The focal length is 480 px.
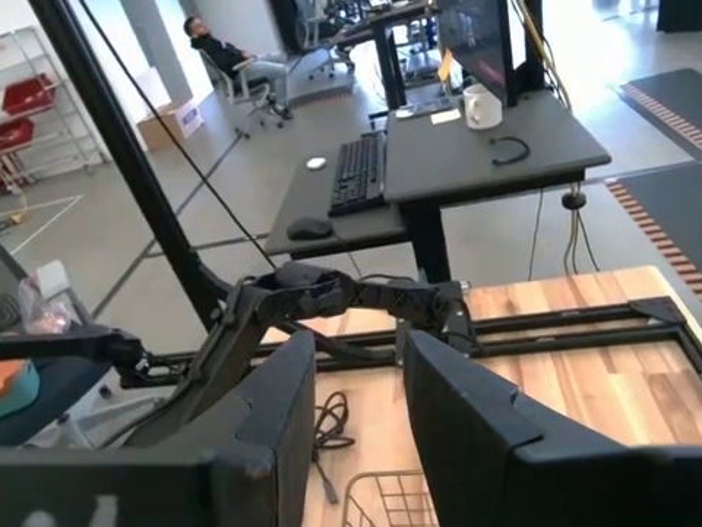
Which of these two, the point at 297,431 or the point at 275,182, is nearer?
the point at 297,431

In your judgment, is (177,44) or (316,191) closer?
(316,191)

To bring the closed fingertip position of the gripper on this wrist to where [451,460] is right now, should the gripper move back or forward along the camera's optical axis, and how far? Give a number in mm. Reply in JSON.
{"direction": "back", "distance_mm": 30}

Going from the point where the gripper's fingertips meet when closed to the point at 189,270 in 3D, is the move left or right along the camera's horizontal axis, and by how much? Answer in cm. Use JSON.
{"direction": "left", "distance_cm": 26.8}

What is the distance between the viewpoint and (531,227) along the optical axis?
2614 mm

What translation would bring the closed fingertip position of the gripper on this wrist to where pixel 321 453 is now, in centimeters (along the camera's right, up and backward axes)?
(-5.1, -27.6, -62.5)

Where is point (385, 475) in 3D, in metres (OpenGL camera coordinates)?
(0.047, -0.298, -0.669)

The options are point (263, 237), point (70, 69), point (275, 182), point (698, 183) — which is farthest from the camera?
point (275, 182)

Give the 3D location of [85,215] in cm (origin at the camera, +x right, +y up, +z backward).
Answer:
(-262.0, 46.8, -450.1)

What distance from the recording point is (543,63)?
1.331 metres

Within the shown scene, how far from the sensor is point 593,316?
81.9 cm

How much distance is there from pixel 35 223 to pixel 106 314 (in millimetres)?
2491

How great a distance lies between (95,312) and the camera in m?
2.973

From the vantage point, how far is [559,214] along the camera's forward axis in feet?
8.670

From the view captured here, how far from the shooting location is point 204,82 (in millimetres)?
6033

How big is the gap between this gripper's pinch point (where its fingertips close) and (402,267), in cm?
238.4

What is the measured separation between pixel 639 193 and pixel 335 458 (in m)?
2.566

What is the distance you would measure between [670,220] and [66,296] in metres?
2.737

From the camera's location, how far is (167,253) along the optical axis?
29.13 inches

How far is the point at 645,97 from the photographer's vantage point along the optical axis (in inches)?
141.13

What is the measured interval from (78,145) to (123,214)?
1.989 meters

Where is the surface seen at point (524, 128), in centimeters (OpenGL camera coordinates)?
(41.9, 32.8, -118.4)

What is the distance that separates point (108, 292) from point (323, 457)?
291.4 centimetres

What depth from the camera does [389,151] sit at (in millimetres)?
1269

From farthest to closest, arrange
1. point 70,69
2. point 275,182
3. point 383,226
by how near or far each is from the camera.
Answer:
point 275,182 → point 383,226 → point 70,69

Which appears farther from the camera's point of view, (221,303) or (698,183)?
(698,183)

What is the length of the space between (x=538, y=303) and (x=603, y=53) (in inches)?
182.12
